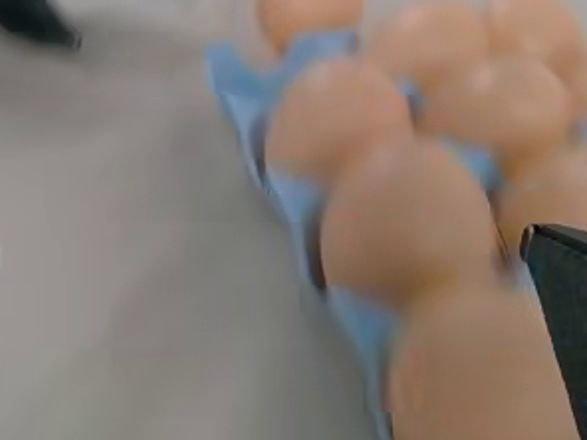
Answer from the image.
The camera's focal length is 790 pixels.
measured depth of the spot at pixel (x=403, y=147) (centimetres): 19.6
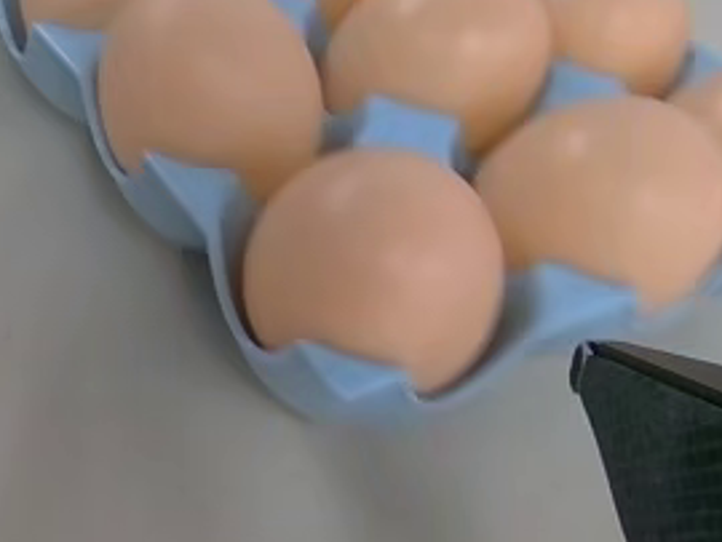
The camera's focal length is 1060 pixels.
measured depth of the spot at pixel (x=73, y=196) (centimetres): 23.2
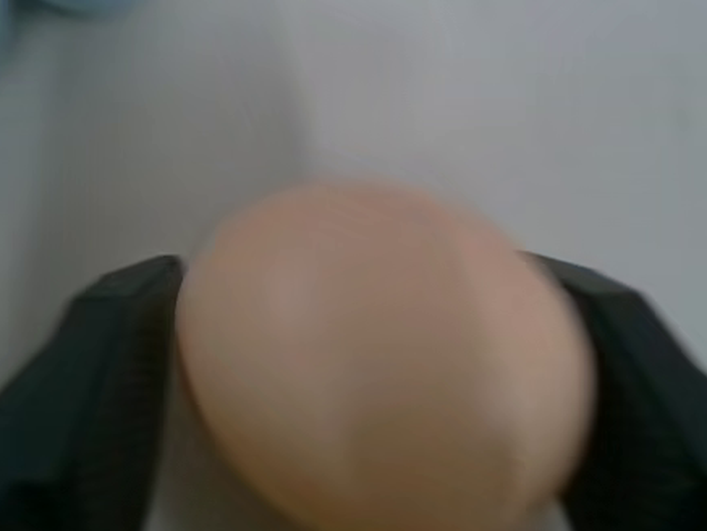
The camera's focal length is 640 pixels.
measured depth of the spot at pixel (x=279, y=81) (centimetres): 13.7
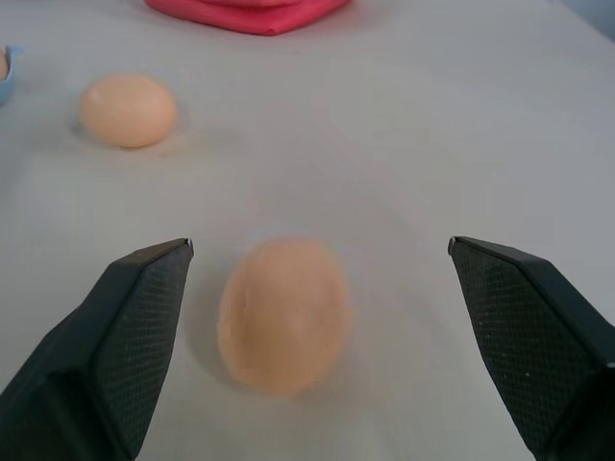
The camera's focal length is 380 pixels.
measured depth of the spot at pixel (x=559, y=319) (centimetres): 6.3
